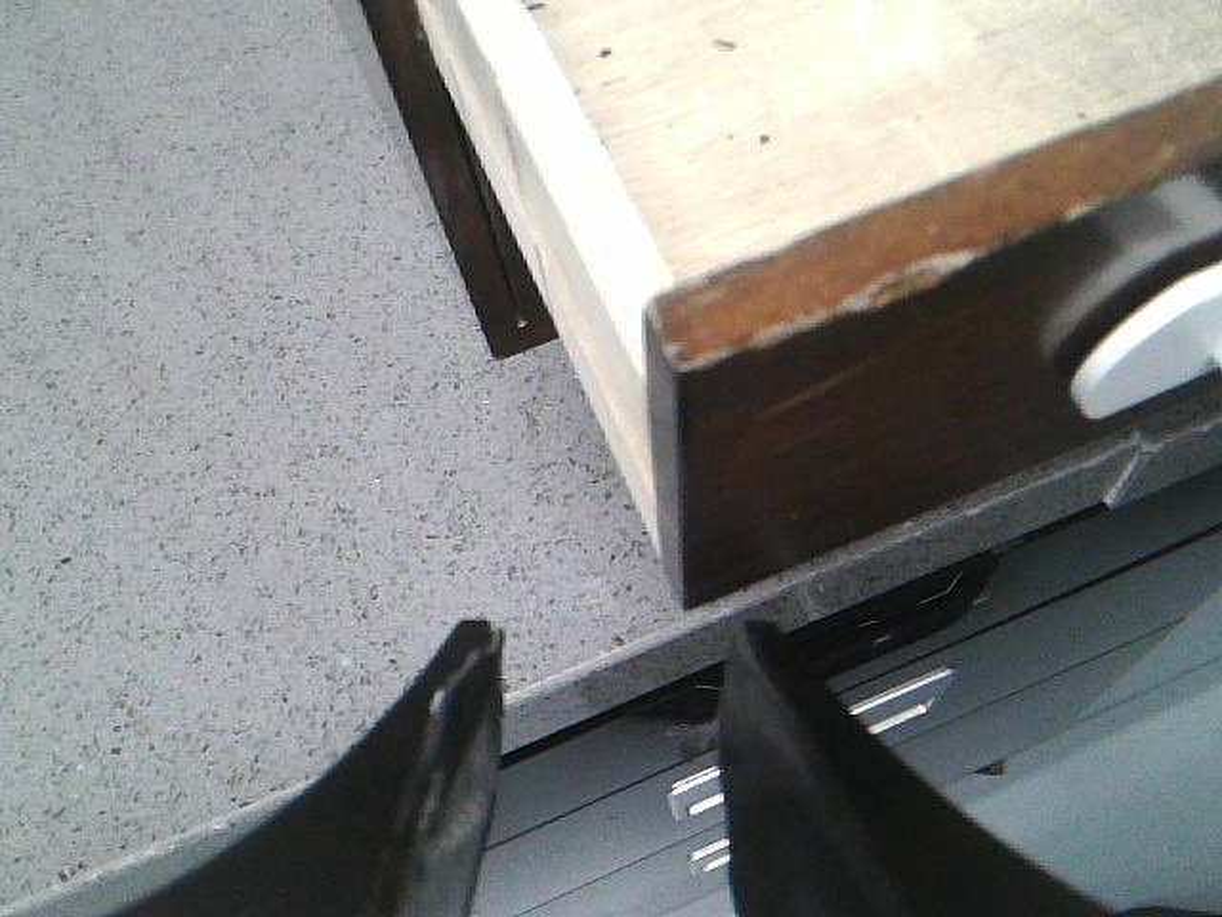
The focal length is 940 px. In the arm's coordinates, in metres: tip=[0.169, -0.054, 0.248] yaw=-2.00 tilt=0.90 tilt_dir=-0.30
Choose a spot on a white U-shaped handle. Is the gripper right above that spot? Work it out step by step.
White U-shaped handle: pixel (1169, 342)
Where the gripper would land: (678, 837)
Error right in the picture ~ 0.067 m
Error up in the picture ~ 0.035 m
Picture right, in the arm's axes = (cos(yaw), sin(yaw)) = (cos(-2.00), sin(-2.00)) = (-0.416, -0.909)
Picture up, in the arm's axes = (-sin(yaw), cos(yaw)) = (0.909, -0.416)
Move = error right * picture right + error up * picture up = 0.067 * (-0.416, -0.909) + 0.035 * (0.909, -0.416) = (0.004, -0.075) m
Target = tip + move = (0.169, -0.054) + (0.004, -0.075) = (0.173, -0.129) m
Length of the move = sqrt(0.004**2 + (-0.075)**2) = 0.075 m
Lined up (within 0.02 m)? 0.075 >= 0.02, so no
